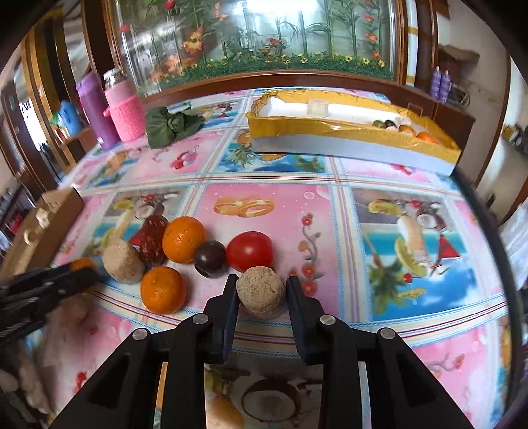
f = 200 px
[request] Say which is more distant from the camera: the red tomato located at (250, 251) or the yellow-lined tray located at (350, 145).
[reply] The yellow-lined tray
[request] The dark plum located at (210, 258) width? I need it in metres. No need to be exact.
[reply] 0.02 m
